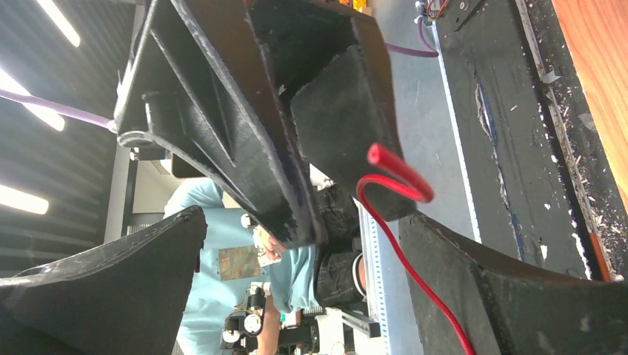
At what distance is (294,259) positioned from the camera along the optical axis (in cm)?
106.7

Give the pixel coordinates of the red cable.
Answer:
(400, 251)

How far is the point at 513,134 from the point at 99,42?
4446 mm

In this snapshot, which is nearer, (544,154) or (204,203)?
(544,154)

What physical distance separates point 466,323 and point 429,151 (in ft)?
1.457

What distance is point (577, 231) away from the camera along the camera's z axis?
265mm

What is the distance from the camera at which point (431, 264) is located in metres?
0.105

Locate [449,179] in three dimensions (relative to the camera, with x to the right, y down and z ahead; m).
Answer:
(0.192, 0.005, 0.440)

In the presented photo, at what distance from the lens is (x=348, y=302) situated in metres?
0.939

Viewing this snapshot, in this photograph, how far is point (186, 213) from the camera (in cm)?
13.0

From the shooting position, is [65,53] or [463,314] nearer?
[463,314]

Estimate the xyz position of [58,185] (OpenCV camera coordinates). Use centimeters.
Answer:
(-253.1, 9.6, 315.0)

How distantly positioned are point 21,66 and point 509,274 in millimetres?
3743

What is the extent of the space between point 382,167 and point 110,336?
92 mm

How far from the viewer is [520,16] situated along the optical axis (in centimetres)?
32.9

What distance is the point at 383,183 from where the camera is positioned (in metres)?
0.115

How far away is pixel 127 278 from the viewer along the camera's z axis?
0.088 meters

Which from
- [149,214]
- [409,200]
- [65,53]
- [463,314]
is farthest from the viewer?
[149,214]
